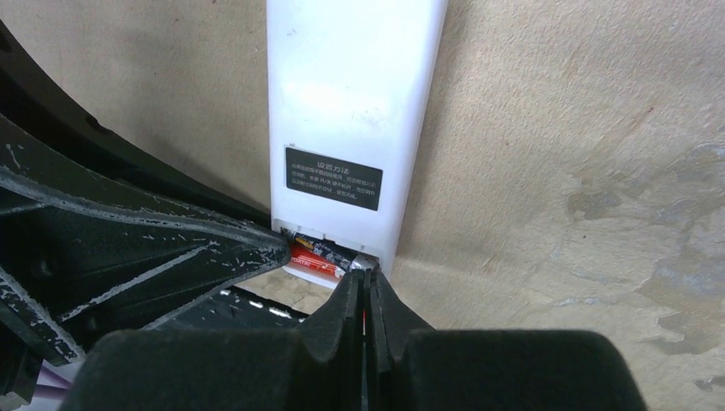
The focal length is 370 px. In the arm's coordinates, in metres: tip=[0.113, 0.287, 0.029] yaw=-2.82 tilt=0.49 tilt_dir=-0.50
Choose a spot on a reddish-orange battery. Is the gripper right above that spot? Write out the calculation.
Reddish-orange battery: pixel (305, 259)
Going straight down, the gripper lands at: (380, 250)
Offset right in the image ~ -0.029 m
Offset up in the image ~ -0.002 m
Image right, in the arm's axes = (cos(yaw), sin(yaw)) = (cos(-2.82), sin(-2.82)) = (-0.949, -0.316)
Image up, in the arm's axes = (-sin(yaw), cos(yaw)) = (0.316, -0.949)
Move = offset right * image right + offset up * image up = -0.029 * (-0.949, -0.316) + (-0.002) * (0.316, -0.949) = (0.027, 0.011) m
New position = tip + move = (0.113, 0.287) + (0.027, 0.011) = (0.140, 0.298) m
Distance to move = sqrt(0.027**2 + 0.011**2) = 0.029 m
Lined up (within 0.02 m)? 0.029 >= 0.02, so no
